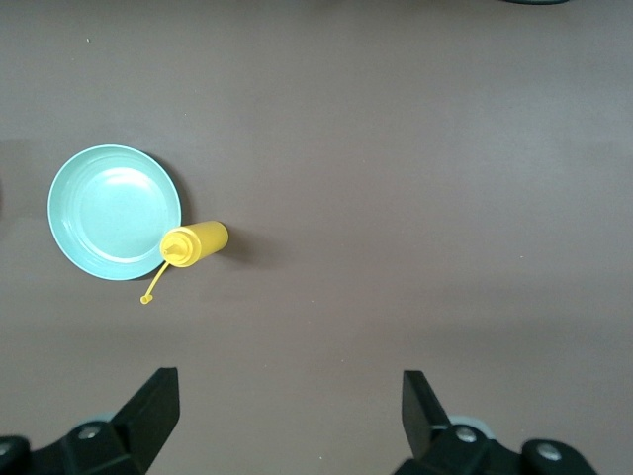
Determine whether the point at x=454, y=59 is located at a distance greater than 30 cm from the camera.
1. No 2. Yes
2. Yes
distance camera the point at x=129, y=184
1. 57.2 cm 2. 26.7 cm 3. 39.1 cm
1. 57.2 cm
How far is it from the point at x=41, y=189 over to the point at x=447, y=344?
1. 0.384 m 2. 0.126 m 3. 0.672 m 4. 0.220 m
3. 0.672 m
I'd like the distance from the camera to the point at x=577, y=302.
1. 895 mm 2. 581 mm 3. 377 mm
2. 581 mm
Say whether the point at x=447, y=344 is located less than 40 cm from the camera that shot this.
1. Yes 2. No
2. No
